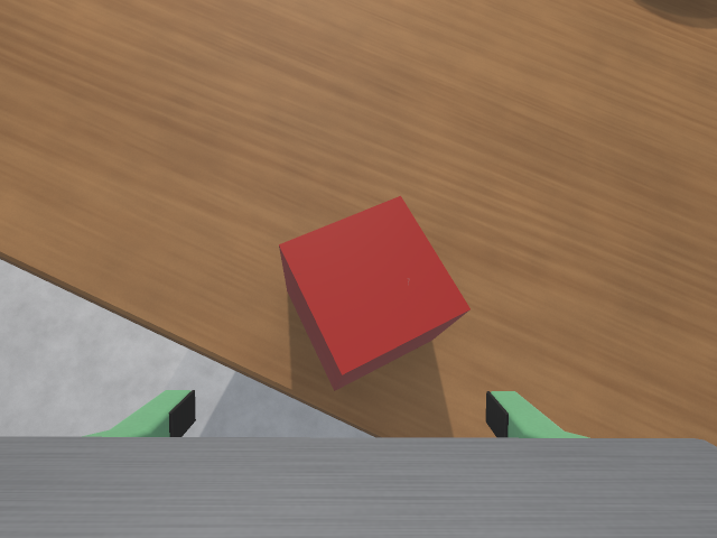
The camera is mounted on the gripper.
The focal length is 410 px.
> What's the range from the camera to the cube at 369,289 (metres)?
The cube at 369,289 sits about 0.170 m away.
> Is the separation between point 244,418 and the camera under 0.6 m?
no
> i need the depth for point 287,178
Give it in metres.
0.256 m or so.
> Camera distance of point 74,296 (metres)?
Somewhere near 1.026 m.
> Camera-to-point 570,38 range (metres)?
About 0.334 m from the camera.
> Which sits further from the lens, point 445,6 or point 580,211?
Farther: point 445,6
